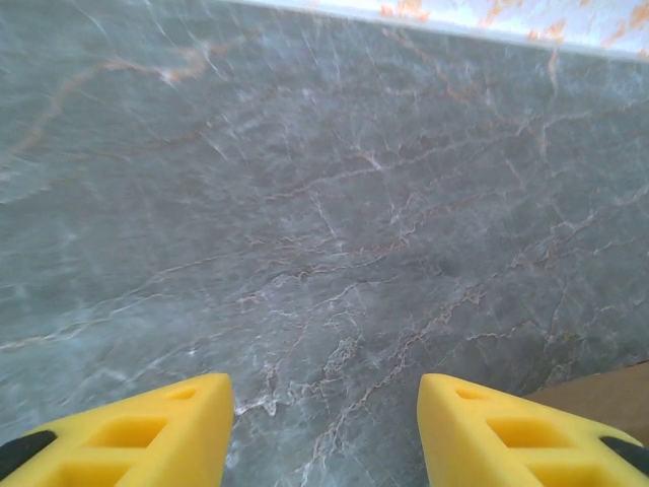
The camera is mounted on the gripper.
[request] I need to know which is nearer the camera, the spot at (473, 345) or the spot at (25, 262).
[reply] spot at (25, 262)
[request] Which object, the spot at (33, 200) or the spot at (470, 129), has more distance to the camera?
[reply] spot at (470, 129)
[request] depth of the spot at (373, 402)
Use centimetres. Digits only.
[reply] 18.7
[request] Looking at this photo, what's the depth of the spot at (226, 422)? Use centimetres. Digits only.
[reply] 9.1
[request] Has the spot at (466, 262) got more than 10 cm of space between it and the camera? True or false?
[reply] True.
